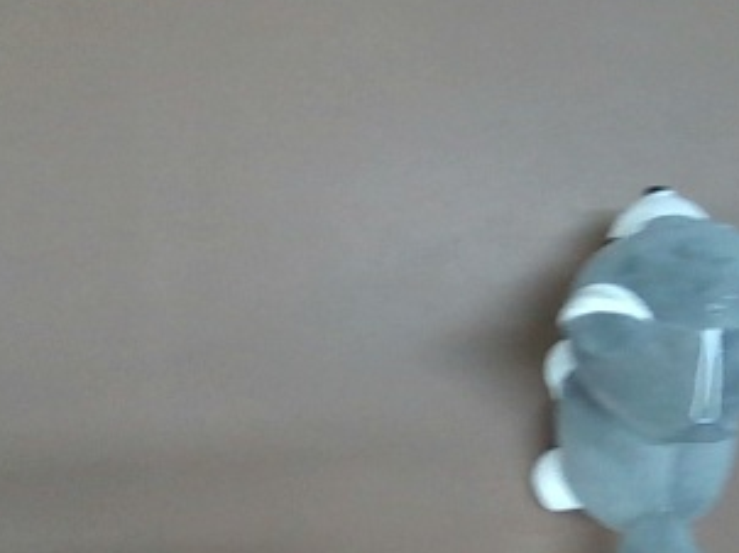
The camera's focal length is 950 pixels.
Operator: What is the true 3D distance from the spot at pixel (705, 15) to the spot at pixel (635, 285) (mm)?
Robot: It comes to 241 millimeters.
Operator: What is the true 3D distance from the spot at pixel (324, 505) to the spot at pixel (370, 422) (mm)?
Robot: It comes to 62 millimeters.
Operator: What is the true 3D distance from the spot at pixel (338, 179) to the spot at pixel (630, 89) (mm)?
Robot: It comes to 193 millimeters.
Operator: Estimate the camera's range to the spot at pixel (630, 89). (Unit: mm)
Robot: Close to 616 millimeters.
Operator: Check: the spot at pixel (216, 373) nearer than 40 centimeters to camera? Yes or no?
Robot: No
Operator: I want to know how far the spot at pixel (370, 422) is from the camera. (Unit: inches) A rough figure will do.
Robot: The camera is 24 inches from the spot at pixel (370, 422).
